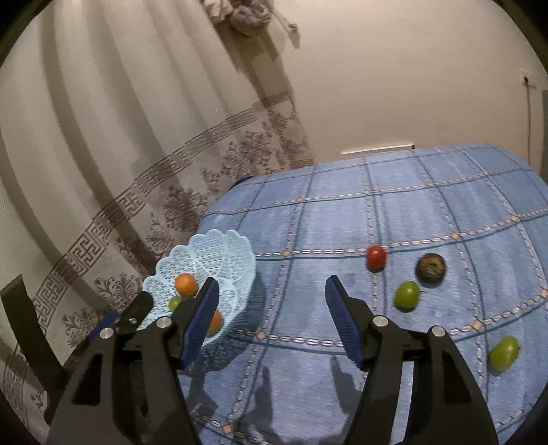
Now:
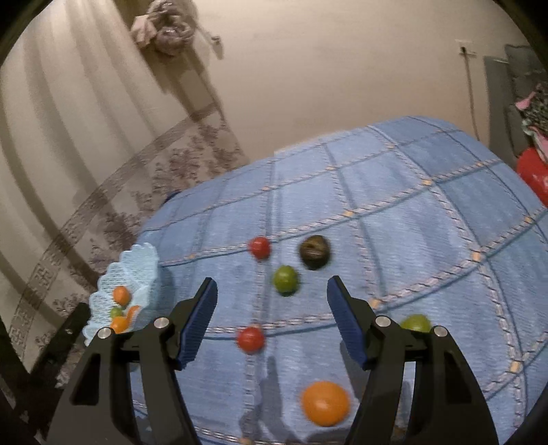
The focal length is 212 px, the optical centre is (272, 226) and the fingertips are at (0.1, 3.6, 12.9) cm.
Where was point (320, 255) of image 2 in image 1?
[439, 275]
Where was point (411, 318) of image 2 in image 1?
[503, 340]
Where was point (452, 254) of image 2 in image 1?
[529, 288]
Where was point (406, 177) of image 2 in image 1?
[497, 209]
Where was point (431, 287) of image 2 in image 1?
[515, 314]
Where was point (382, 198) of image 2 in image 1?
[480, 226]
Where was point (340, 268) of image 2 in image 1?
[451, 289]
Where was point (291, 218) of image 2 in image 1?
[400, 230]
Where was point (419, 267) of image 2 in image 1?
[508, 296]
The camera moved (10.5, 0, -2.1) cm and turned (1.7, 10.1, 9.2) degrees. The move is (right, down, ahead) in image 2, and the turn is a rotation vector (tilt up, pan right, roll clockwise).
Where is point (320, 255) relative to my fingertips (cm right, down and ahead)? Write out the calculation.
Same point in image 1: (439, 275)
Lens distortion: too large to triangulate
Depth ≈ 22.1 cm
Right of the camera ≈ 5.2 cm
Down from the camera ≈ 3.2 cm
Offset = (right, down, depth) - fingertips = (5.2, 3.2, 22.1) - (0.1, 3.6, 12.9) = (5.1, -0.4, 9.2) cm
Between the fingers? no
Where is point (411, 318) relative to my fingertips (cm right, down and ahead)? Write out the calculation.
Same point in image 1: (503, 340)
Lens distortion: too large to triangulate
Depth ≈ 12.6 cm
Right of the camera ≈ 10.8 cm
Down from the camera ≈ 7.2 cm
Offset = (right, down, depth) - fingertips = (10.8, 7.2, 12.6) - (0.1, 3.6, 12.9) = (10.7, 3.6, -0.3) cm
Between the fingers? no
